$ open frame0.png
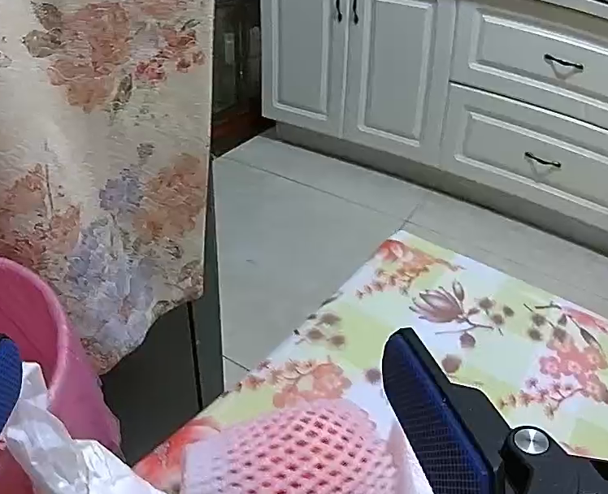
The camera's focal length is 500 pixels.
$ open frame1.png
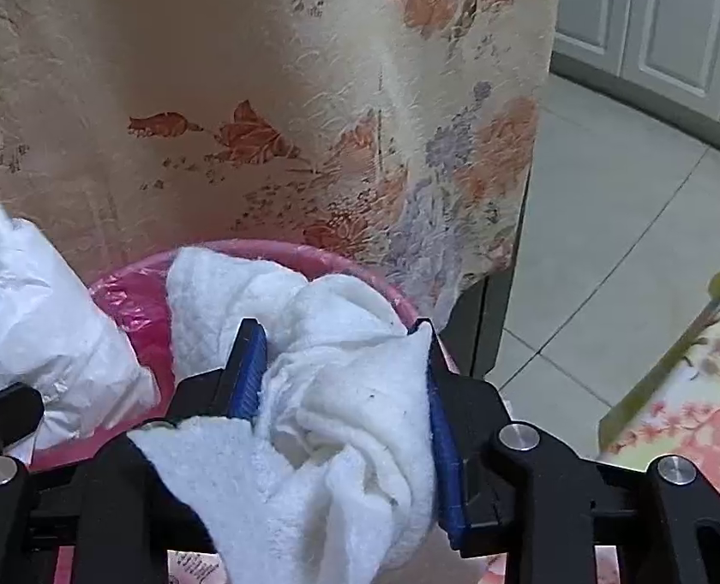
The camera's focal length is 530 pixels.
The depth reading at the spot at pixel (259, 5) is 228mm.
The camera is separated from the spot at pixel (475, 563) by 117mm.
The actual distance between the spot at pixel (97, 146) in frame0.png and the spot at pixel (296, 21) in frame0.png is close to 1458mm.
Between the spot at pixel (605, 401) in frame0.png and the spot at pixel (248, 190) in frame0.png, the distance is 1526mm.
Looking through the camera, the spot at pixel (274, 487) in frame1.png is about 84mm away.
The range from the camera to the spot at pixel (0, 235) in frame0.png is 382mm.
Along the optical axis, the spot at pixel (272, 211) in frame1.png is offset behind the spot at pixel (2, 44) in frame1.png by 139mm.
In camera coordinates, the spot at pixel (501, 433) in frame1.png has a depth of 84mm.
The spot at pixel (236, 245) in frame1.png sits 297mm from the camera.
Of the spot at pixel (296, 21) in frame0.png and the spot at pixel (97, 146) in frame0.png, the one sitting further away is the spot at pixel (296, 21) in frame0.png.
